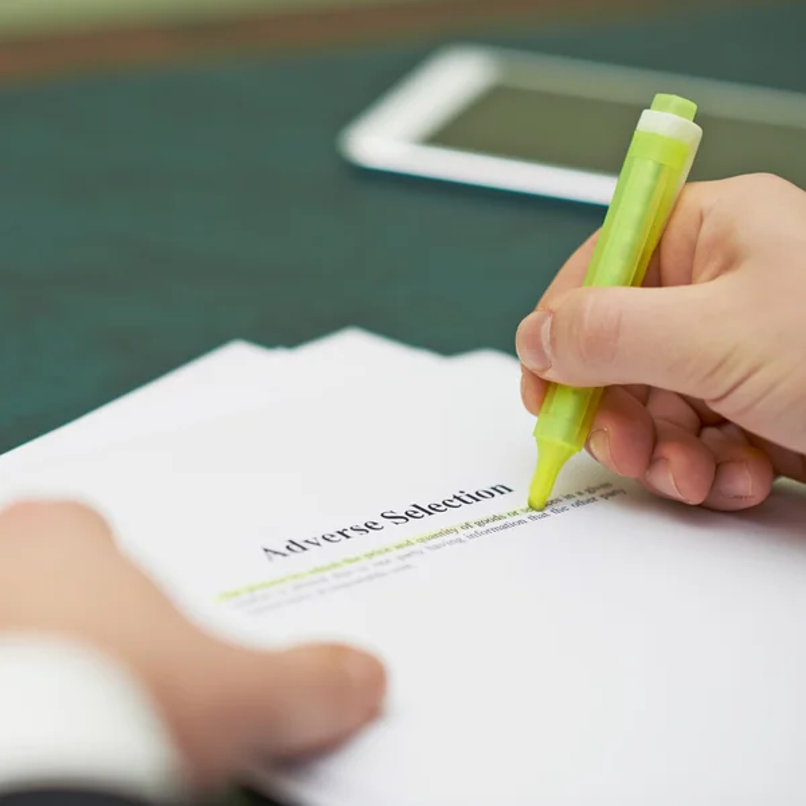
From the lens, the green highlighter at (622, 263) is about 460 millimetres away.
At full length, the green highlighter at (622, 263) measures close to 115 millimetres.
